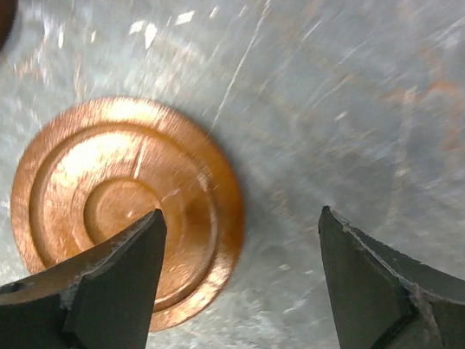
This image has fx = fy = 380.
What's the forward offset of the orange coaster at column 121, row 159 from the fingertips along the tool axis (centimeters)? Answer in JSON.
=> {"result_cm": 3.1}
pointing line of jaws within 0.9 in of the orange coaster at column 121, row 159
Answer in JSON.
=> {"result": false}
